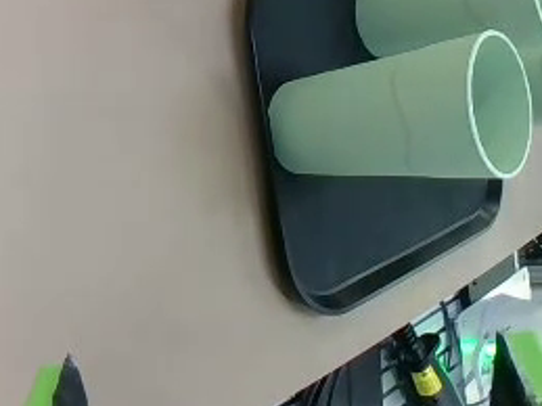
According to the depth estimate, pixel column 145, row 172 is 43.4cm from the camera.
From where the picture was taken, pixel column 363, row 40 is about 59.0cm away.
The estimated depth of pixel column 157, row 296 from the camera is 43.9cm.
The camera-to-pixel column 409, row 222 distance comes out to 63.5cm.
